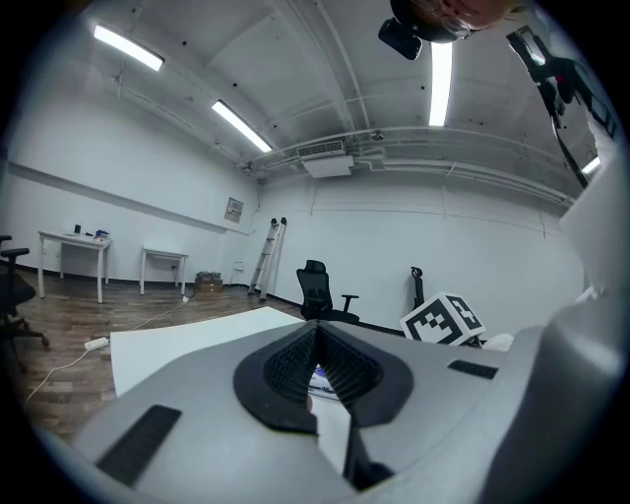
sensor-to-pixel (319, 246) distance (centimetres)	289
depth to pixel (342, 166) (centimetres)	245
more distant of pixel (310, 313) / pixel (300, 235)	pixel (300, 235)
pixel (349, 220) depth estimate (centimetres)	270
